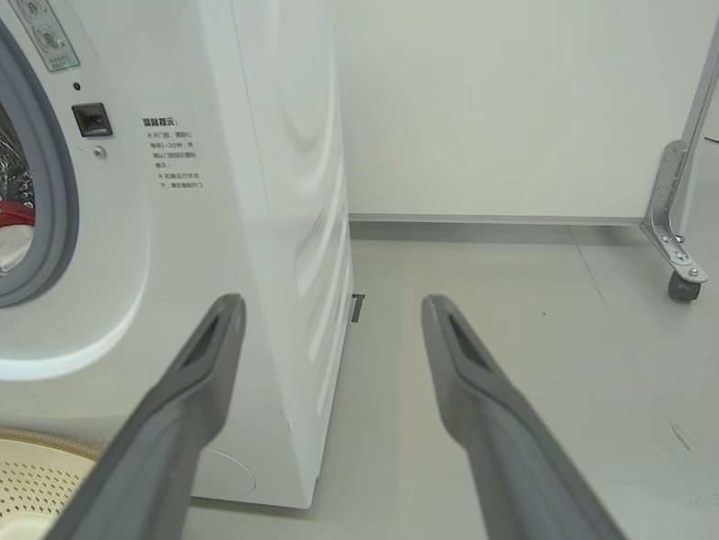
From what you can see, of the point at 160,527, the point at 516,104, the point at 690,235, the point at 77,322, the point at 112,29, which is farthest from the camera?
the point at 690,235

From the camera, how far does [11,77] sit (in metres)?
0.261

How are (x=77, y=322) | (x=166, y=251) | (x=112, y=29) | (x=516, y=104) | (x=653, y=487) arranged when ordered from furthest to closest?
(x=516, y=104), (x=653, y=487), (x=77, y=322), (x=166, y=251), (x=112, y=29)

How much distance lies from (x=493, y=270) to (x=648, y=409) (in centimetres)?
37.1

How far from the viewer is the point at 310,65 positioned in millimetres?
487

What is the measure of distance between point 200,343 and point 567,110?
0.820 m

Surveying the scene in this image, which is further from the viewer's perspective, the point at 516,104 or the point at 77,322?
the point at 516,104

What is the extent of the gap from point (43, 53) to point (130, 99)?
62 millimetres

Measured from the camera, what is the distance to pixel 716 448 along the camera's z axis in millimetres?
552

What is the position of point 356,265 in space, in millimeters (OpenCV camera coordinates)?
(-9, -9, 953)

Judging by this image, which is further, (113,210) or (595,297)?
(595,297)

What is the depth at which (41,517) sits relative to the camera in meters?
0.485

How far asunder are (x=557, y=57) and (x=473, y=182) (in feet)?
0.762

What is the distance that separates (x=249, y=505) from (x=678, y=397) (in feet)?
1.881

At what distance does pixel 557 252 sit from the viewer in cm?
94.8

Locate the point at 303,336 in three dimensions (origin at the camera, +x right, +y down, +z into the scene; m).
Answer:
(-0.058, 0.067, 0.452)

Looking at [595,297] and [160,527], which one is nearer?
[160,527]

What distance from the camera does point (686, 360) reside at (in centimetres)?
67.9

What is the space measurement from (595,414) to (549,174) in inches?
16.98

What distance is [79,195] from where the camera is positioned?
311 millimetres

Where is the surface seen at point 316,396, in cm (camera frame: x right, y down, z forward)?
(-5.0, 14.4, 50.6)

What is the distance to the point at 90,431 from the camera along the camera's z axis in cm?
44.0

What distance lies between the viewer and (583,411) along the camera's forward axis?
61.1cm
